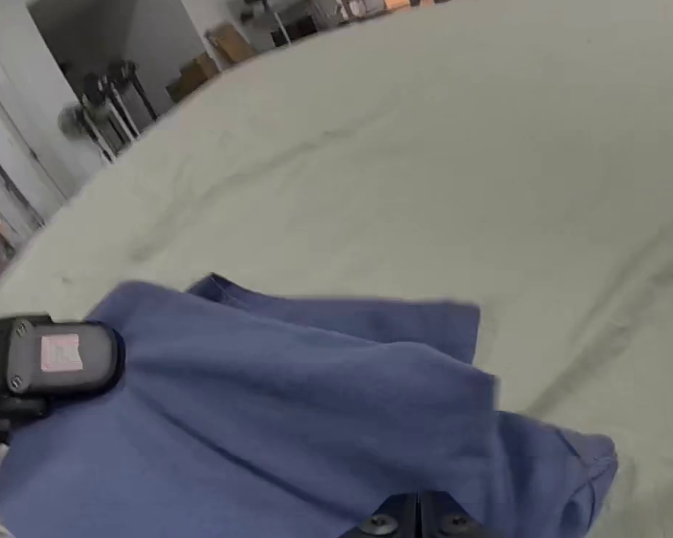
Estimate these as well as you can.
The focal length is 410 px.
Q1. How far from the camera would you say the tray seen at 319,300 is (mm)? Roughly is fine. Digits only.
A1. no tray in view

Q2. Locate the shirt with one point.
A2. 270,438

